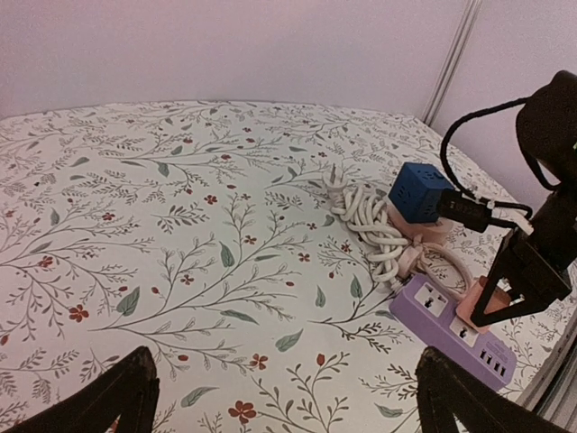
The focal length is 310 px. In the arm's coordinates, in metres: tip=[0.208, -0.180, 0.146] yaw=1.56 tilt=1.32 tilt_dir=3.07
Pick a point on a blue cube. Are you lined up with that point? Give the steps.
Blue cube: pixel (419, 184)
Where the gripper would land, going straight down: below the image
Offset right in the image ≈ 0.182 m
Offset up in the image ≈ 0.257 m
Image right, in the arm's axes = (cos(yaw), sin(yaw)) = (cos(1.56), sin(1.56)) = (0.011, 1.000)
Image up, in the arm's axes = (-sin(yaw), cos(yaw)) = (-1.000, 0.011)
Move = offset right · image right + offset up · image up = 0.182 · (0.011, 1.000) + 0.257 · (-1.000, 0.011) = (-0.255, 0.185) m
Target = tip + move = (0.208, -0.180) + (-0.255, 0.185) = (-0.047, 0.005) m
Length of the move = √((-0.255)² + 0.185²) = 0.315 m
Lined up (within 0.02 m)? 0.315 ≥ 0.02, so no
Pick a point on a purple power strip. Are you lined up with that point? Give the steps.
Purple power strip: pixel (424, 307)
Where the gripper would land, going straight down: below the image
Offset right in the image ≈ 0.169 m
Offset up in the image ≈ 0.116 m
Image right, in the arm's axes = (cos(yaw), sin(yaw)) = (cos(1.56), sin(1.56)) = (0.011, 1.000)
Image up, in the arm's axes = (-sin(yaw), cos(yaw)) = (-1.000, 0.011)
Move = offset right · image right + offset up · image up = 0.169 · (0.011, 1.000) + 0.116 · (-1.000, 0.011) = (-0.114, 0.170) m
Target = tip + move = (0.208, -0.180) + (-0.114, 0.170) = (0.094, -0.010) m
Length of the move = √((-0.114)² + 0.170²) = 0.205 m
Lined up (within 0.02 m)? 0.205 ≥ 0.02, so no
